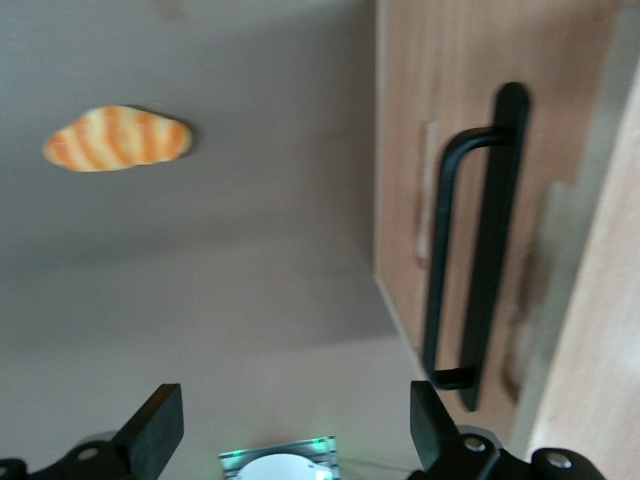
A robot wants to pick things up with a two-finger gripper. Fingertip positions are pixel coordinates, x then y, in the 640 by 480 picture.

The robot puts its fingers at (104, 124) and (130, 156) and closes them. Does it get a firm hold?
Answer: No

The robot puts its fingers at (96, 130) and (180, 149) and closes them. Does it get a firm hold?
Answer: No

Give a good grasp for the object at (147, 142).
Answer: [[107, 94], [135, 173]]

